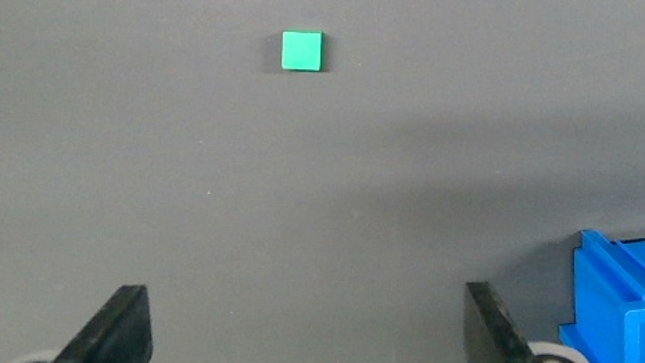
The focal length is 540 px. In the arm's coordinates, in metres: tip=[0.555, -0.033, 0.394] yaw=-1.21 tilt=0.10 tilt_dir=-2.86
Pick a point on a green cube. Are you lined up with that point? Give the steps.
Green cube: pixel (303, 47)
Where the gripper would land: (335, 103)
Error right in the picture ≈ -0.031 m
Error up in the picture ≈ 0.060 m
Picture right, in the arm's axes = (cos(yaw), sin(yaw)) = (cos(-1.21), sin(-1.21)) = (0.353, -0.936)
Picture up, in the arm's axes = (-sin(yaw), cos(yaw)) = (0.936, 0.353)
Move = error right × picture right + error up × picture up = -0.031 × (0.353, -0.936) + 0.060 × (0.936, 0.353) = (0.045, 0.050) m
Goal = tip + move = (0.555, -0.033) + (0.045, 0.050) = (0.600, 0.017) m
Length of the move = √(0.045² + 0.050²) = 0.067 m
Lined up (within 0.02 m)? 0.067 ≥ 0.02, so no
